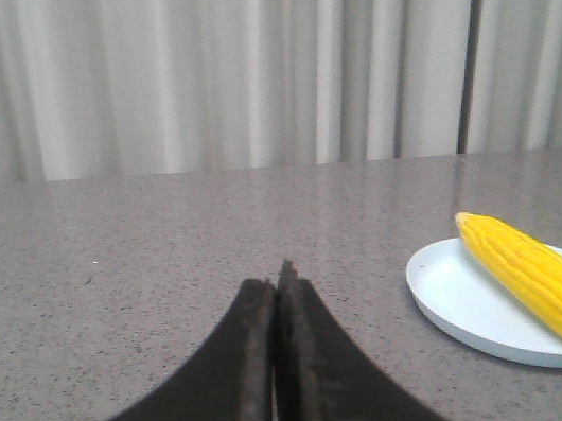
- the surface at 204,255 depth value (meters): 0.547
- lens-to-surface at 359,129 distance (meters): 0.854
- the surface at 439,405 ↔ the surface at 228,296 distance (meters): 0.202
- camera depth of the surface at 228,296 (meters): 0.472
- the surface at 439,405-to-surface at 336,13 depth gap (meters): 0.409
- the surface at 204,255 ↔ the surface at 474,16 distance (meters): 0.578
- the surface at 474,16 camera distance (meters): 0.808
- measured depth of the surface at 404,25 (meters): 0.803
